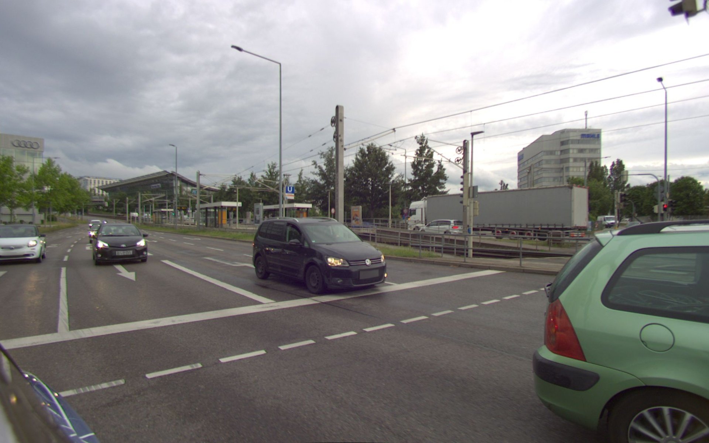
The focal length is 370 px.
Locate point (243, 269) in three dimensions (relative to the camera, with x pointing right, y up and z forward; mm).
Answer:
(-3522, -1586, 12277)

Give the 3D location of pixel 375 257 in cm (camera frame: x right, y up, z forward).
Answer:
(56, -77, 783)

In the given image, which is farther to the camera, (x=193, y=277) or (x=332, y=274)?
(x=193, y=277)

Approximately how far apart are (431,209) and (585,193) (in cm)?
1409

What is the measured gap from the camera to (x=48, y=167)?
61.6 meters

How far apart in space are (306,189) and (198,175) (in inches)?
1215

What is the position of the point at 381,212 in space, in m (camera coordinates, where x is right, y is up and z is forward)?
(5.80, 1.38, 65.41)

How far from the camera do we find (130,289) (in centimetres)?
876

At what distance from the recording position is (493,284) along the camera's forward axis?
8.85 m

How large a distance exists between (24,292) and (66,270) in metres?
4.49

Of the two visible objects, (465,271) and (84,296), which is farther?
(465,271)

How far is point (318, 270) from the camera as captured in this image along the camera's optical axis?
776 cm

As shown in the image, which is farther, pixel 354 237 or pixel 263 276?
pixel 263 276

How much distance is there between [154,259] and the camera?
51.7 ft

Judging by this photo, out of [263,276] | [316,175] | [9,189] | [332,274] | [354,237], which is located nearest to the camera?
[332,274]

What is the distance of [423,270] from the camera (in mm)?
11473

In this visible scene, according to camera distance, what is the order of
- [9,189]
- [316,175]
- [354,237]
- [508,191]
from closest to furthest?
1. [354,237]
2. [508,191]
3. [9,189]
4. [316,175]

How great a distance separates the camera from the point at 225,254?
58.9ft

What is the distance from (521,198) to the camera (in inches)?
1146

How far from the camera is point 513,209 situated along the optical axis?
97.3 ft

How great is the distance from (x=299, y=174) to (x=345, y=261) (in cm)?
7027

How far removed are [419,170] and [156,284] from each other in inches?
1595

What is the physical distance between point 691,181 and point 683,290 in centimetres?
9067
